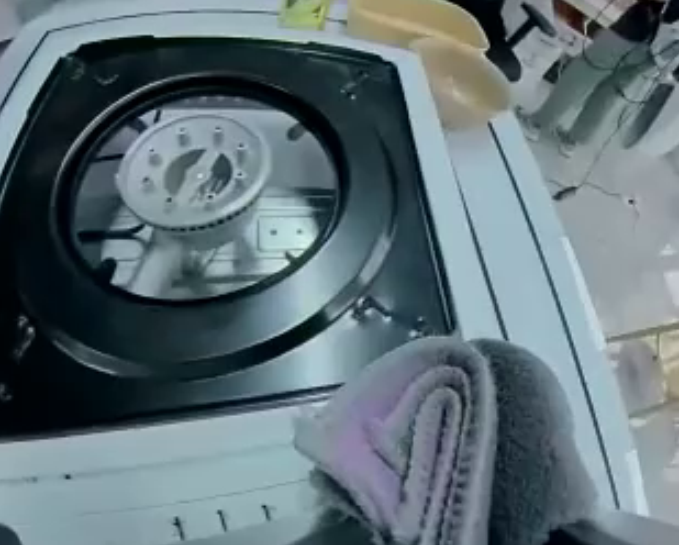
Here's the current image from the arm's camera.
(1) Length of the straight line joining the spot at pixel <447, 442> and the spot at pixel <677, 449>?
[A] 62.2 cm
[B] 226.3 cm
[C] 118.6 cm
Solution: [B] 226.3 cm
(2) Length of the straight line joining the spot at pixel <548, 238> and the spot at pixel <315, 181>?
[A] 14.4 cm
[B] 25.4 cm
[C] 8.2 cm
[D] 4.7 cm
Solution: [B] 25.4 cm
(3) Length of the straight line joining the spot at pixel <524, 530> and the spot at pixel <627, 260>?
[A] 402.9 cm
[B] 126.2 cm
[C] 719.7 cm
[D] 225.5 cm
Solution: [D] 225.5 cm
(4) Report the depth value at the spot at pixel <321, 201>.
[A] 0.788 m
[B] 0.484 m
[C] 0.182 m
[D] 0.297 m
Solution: [C] 0.182 m
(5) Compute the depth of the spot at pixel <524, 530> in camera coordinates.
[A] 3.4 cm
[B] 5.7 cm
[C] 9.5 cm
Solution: [B] 5.7 cm
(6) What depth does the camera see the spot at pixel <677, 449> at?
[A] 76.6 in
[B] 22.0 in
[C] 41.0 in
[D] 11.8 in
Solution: [C] 41.0 in
